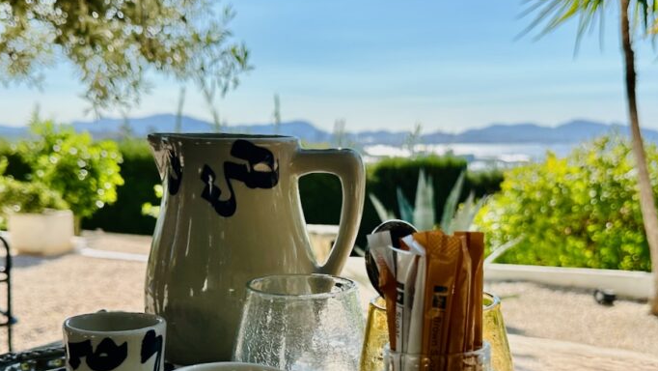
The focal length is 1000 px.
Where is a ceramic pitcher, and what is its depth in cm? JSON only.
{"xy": [233, 229], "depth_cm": 62.2}
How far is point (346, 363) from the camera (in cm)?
57.0
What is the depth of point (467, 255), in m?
0.44
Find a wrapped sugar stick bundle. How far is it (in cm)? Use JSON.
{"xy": [430, 361], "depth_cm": 44.7}
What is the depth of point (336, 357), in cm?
56.5
